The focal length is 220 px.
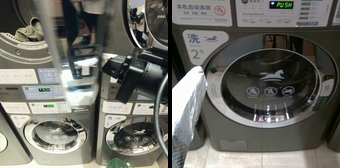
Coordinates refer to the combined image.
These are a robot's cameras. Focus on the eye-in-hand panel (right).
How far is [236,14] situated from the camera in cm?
65.0

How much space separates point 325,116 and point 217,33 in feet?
2.165

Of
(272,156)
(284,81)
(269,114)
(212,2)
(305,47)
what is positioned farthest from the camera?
(272,156)

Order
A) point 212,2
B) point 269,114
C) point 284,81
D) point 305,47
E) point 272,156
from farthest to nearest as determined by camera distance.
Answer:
point 272,156
point 269,114
point 284,81
point 305,47
point 212,2

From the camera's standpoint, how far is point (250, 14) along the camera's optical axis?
65.0cm

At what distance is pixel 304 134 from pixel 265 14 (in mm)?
730

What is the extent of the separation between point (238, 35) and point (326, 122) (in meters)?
0.664

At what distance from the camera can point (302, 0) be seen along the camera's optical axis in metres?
0.618

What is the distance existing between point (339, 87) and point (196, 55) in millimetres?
587

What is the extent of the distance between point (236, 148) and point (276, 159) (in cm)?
24.2

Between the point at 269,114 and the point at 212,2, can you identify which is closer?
the point at 212,2

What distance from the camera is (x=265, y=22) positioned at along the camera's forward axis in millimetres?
668

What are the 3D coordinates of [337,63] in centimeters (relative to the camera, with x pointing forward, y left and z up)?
(80.3, -30.5, 7.6)

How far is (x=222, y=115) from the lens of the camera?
1024 mm

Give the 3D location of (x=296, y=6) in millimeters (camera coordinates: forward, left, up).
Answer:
(629, -118, 222)

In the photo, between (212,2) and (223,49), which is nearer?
(212,2)

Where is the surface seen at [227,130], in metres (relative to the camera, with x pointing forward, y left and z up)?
(1.125, 0.142, -0.240)

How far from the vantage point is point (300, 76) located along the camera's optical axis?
2.818 feet

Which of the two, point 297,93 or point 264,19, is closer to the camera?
point 264,19

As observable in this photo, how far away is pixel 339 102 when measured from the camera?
3.485 feet

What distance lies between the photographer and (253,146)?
1226mm

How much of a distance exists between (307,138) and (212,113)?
54.1cm

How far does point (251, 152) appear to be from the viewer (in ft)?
4.212
